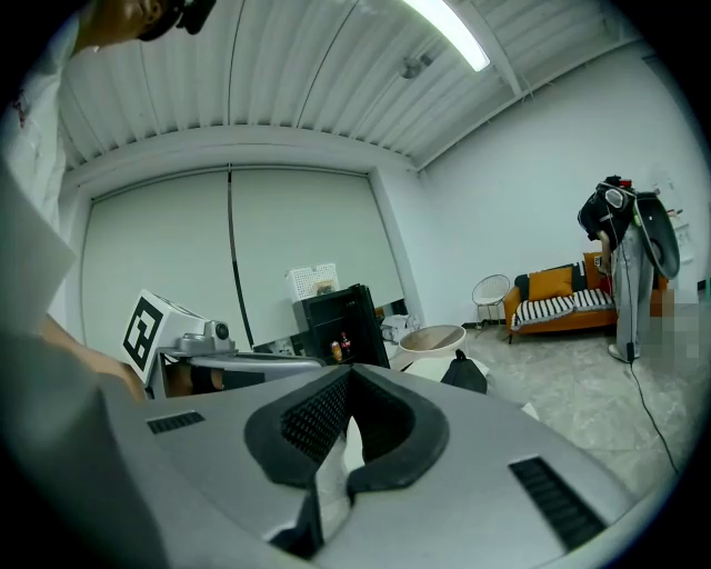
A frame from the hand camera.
Is the point at x=396, y=317 nearer the camera than the point at x=464, y=376 is?

No.

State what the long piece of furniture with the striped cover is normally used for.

It is normally used for sitting or lounging on.

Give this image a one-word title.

Workroom

Which of the two, the point at x=199, y=306 or the point at x=432, y=243, is further from the camera?

The point at x=432, y=243.

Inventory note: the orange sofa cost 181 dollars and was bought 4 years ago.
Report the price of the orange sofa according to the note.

181 dollars

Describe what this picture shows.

A fisheye view over a grey gripper shows a pale room with a person standing by an orange sofa, a white wire chair, a dark open cabinet and large blinds.

